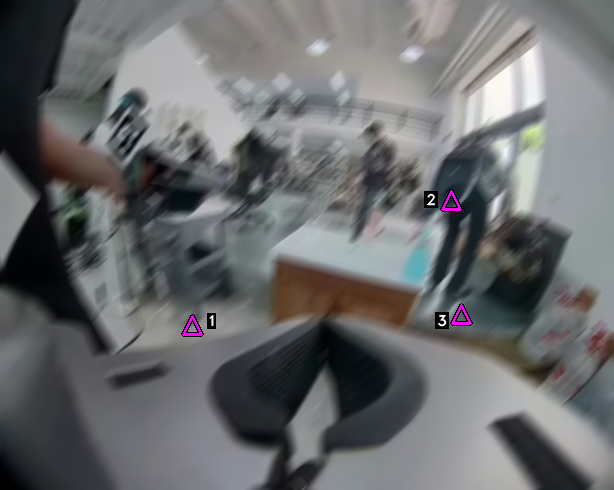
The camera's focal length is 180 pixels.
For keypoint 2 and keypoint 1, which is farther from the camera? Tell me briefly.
Farther: keypoint 1
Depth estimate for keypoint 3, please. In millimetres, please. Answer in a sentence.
That's 1092 mm.
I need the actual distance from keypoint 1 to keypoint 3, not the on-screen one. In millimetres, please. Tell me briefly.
About 2095 mm.
